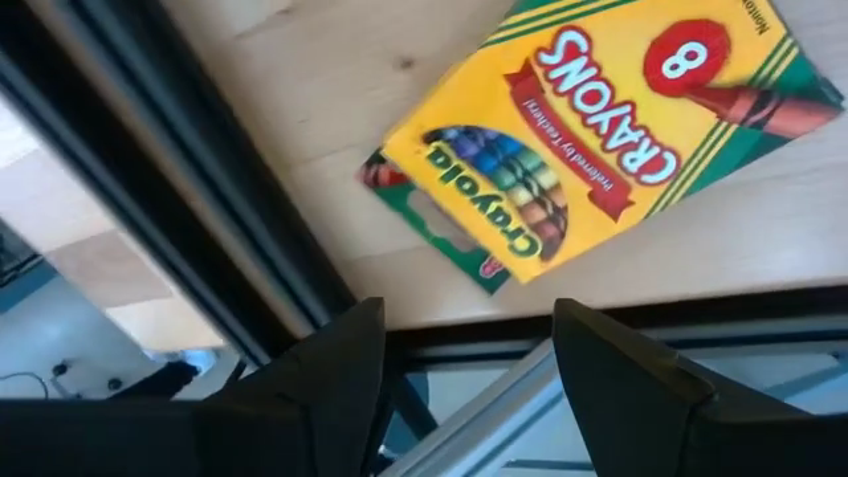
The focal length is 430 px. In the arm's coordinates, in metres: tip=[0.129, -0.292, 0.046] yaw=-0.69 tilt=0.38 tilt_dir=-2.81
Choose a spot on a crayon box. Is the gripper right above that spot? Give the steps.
Crayon box: pixel (583, 121)
Going straight down, the gripper lands at: (487, 209)
Offset right in the picture ≈ 0.025 m
Offset up in the picture ≈ 0.035 m
Picture right, in the arm's axes = (cos(yaw), sin(yaw)) = (cos(-0.69), sin(-0.69)) = (0.771, -0.637)
Picture up, in the arm's axes = (-sin(yaw), cos(yaw)) = (0.637, 0.771)
Move = offset right × picture right + offset up × picture up = 0.025 × (0.771, -0.637) + 0.035 × (0.637, 0.771) = (0.042, 0.011) m
Target = tip + move = (0.129, -0.292) + (0.042, 0.011) = (0.171, -0.281) m
Distance to move = √(0.042² + 0.011²) = 0.043 m
Lined up (within 0.02 m)? 0.043 ≥ 0.02, so no
